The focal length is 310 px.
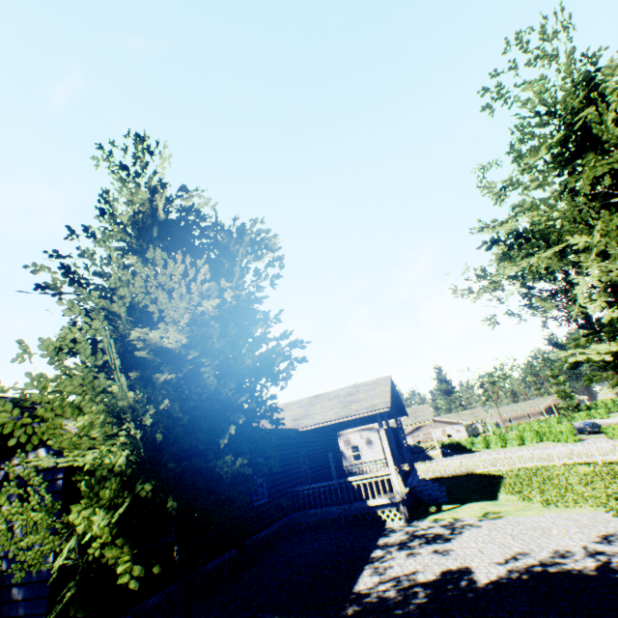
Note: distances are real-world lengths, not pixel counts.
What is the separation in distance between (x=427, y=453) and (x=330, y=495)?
24467mm

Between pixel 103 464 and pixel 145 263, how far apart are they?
8.93 ft

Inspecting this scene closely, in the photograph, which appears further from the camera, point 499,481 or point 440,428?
point 440,428

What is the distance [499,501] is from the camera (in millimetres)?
13445

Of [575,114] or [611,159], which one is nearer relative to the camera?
[611,159]

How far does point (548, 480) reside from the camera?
16.9 meters

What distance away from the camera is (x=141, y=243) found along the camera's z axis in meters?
4.65

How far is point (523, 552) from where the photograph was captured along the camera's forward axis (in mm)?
8203

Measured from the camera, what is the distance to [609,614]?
17.5 feet

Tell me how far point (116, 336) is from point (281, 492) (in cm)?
1252

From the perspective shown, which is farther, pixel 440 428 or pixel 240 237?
pixel 440 428

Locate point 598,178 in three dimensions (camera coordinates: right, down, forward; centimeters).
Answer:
(347, -157, 371)

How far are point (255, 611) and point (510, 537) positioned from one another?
25.4 feet

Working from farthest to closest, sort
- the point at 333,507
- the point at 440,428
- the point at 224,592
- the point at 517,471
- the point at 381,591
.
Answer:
the point at 440,428 > the point at 517,471 > the point at 333,507 > the point at 224,592 > the point at 381,591

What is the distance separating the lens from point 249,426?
3928 mm

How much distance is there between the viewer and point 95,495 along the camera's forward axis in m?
2.98

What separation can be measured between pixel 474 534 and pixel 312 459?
962cm

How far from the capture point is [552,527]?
9.77 m

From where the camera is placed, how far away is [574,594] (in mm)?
6062

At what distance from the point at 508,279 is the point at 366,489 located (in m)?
22.3

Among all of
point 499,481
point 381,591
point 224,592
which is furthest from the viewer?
point 499,481

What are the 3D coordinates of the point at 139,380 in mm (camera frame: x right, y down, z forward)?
(-2224, 944, 4055)

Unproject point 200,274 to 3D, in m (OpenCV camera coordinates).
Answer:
(-1.28, -0.40, 3.63)
